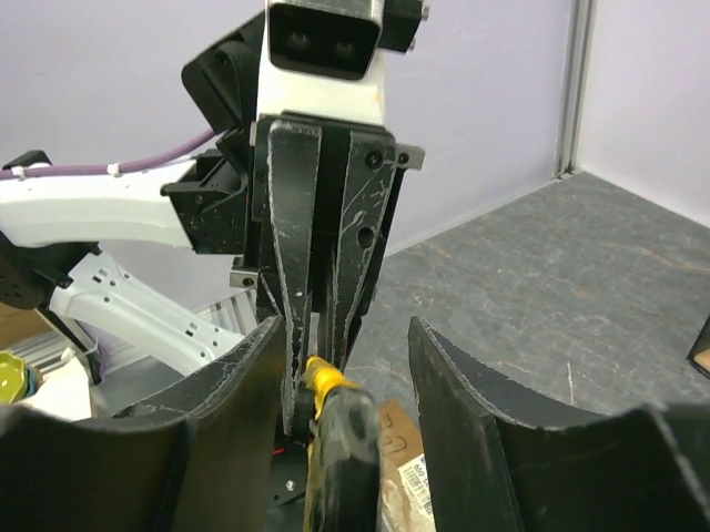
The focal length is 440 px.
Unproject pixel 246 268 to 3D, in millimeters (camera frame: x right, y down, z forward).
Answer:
(-56, 1, 228)

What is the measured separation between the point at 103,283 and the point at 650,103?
87.7 cm

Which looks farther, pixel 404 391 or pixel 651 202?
pixel 651 202

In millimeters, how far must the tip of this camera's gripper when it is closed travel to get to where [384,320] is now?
555

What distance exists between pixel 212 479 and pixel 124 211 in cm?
30.6

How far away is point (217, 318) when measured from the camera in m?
0.782

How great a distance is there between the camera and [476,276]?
0.732 meters

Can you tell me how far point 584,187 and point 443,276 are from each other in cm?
37.5

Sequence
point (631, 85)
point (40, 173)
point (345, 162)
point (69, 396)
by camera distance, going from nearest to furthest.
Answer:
1. point (345, 162)
2. point (40, 173)
3. point (69, 396)
4. point (631, 85)

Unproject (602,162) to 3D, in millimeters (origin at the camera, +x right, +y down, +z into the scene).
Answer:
(512, -215, 882)

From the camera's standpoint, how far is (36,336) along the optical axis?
82.3 centimetres

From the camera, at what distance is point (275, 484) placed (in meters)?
0.513

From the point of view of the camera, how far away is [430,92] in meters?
0.757

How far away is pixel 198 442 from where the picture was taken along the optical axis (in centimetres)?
6.9

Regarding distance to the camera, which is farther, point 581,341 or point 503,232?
point 503,232

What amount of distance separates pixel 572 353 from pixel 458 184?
1.416 ft

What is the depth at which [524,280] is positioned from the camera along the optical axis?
27.64 inches

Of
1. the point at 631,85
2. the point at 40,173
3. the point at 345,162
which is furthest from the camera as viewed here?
the point at 631,85

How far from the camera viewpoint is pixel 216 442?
79 millimetres

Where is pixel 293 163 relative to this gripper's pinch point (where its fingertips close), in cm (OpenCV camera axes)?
(-2.3, -6.4, 3.0)

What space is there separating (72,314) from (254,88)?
1.071ft

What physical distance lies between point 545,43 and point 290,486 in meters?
0.845

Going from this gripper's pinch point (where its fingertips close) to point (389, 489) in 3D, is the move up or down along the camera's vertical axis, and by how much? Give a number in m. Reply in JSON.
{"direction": "down", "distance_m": 0.196}

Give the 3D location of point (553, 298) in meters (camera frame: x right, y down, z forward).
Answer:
(0.306, 0.048, 0.661)

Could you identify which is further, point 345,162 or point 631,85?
point 631,85

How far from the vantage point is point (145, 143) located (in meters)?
0.626

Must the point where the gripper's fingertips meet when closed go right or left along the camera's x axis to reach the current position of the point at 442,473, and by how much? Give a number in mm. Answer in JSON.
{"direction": "right", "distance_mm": 24}
